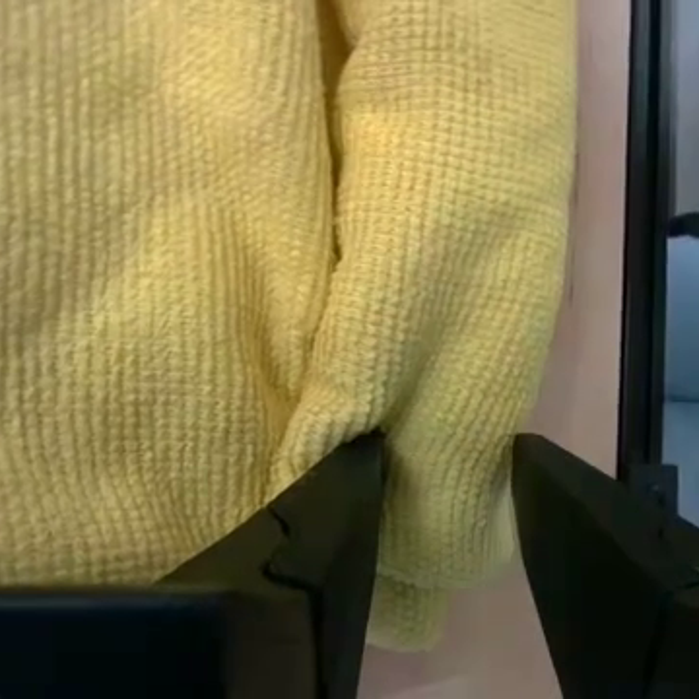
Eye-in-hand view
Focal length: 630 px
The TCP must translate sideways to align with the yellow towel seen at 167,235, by 5 cm left.
